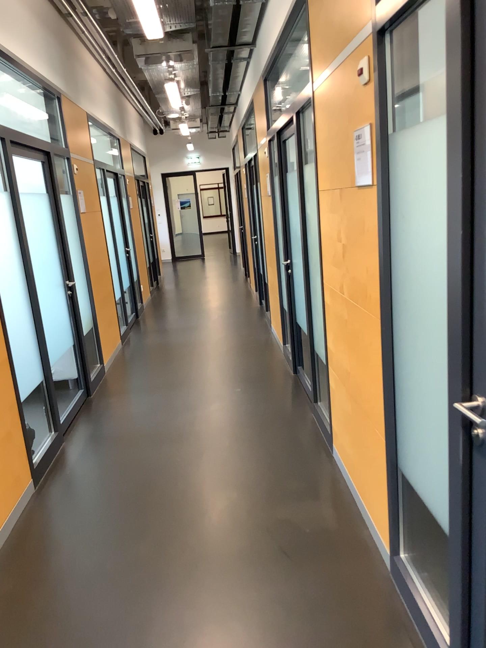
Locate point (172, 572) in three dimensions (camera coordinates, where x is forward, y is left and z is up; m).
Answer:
(2.35, 0.31, -1.12)

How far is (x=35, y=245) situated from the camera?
12.0 ft

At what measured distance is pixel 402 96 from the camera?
2.28 metres

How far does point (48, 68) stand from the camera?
424cm

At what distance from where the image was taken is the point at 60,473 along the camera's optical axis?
331cm

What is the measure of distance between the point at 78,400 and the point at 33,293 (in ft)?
3.85

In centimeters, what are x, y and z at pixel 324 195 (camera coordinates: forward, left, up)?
(271, -41, 62)

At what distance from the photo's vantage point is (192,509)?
9.29ft

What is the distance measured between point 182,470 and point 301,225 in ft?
6.73

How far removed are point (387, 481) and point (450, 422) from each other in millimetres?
936

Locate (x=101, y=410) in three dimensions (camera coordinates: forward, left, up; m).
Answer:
(4.29, 1.12, -0.74)

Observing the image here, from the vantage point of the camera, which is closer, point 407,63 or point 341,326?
point 407,63

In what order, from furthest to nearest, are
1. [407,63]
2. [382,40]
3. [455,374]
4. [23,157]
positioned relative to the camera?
1. [23,157]
2. [407,63]
3. [382,40]
4. [455,374]

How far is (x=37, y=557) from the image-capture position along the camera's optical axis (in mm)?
2537

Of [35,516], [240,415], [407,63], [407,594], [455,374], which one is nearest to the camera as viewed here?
[455,374]

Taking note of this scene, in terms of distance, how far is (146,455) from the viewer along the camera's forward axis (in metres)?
3.47

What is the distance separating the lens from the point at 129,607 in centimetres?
217

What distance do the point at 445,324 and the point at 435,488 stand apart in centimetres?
59

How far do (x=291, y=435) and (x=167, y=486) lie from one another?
940 mm

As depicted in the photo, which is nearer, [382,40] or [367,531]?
[382,40]

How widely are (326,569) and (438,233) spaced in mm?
1557

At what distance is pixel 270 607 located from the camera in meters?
2.10

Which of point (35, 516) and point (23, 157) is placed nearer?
point (35, 516)
